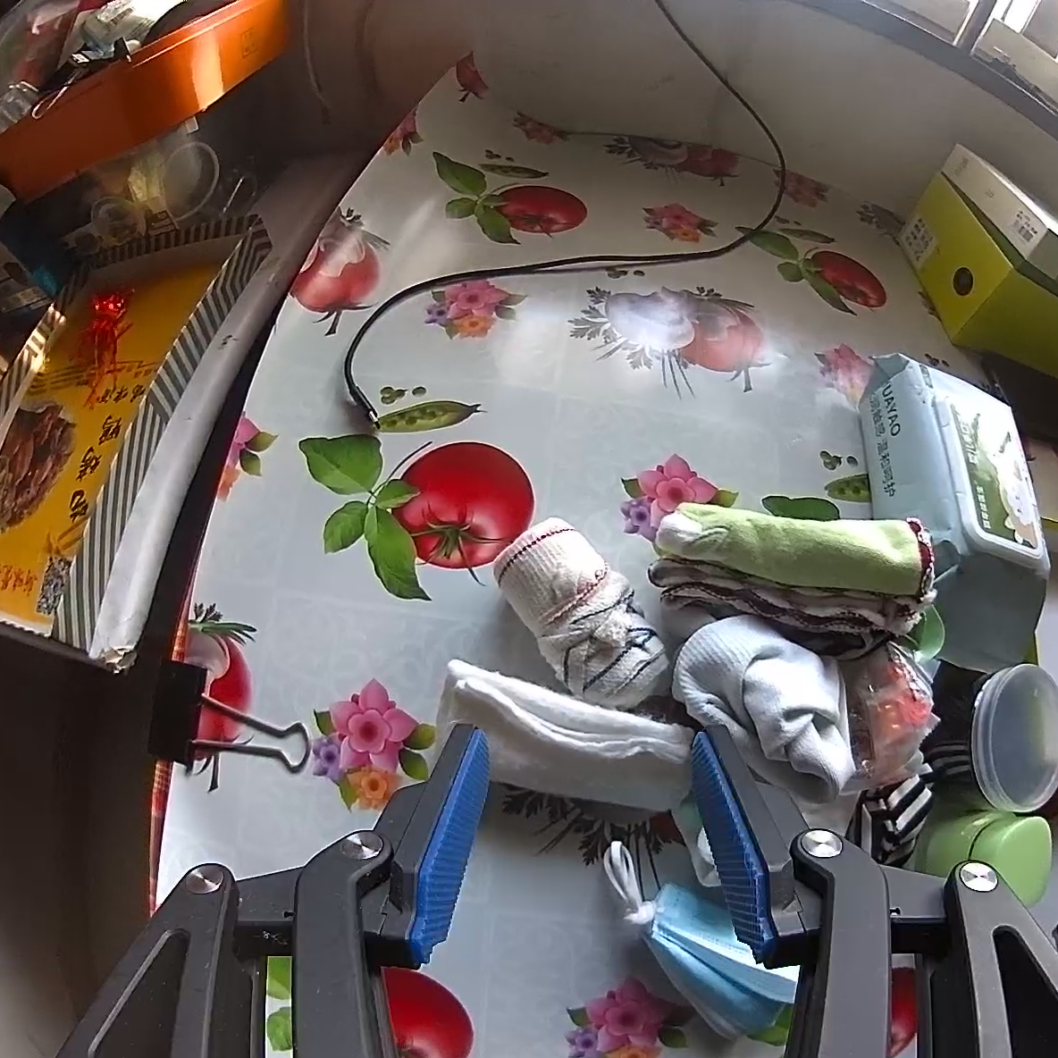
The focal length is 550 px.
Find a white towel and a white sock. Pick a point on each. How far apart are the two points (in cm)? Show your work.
White towel: at (556, 743), depth ≈ 20.1 cm
White sock: at (586, 623), depth ≈ 20.5 cm
Difference in the image plane ≈ 4.7 cm
Depth difference = 20.5 − 20.1 = 0.4 cm
Total distance = √(difference in the image plane² + depth difference²) = √(4.7² + 0.4²) = 4.7 cm
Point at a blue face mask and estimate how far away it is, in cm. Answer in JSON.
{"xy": [685, 929], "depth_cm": 19.2}
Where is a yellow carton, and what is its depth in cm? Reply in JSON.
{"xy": [993, 300], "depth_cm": 29.0}
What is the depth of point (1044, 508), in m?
0.30
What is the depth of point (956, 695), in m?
0.23
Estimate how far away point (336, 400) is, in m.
0.27
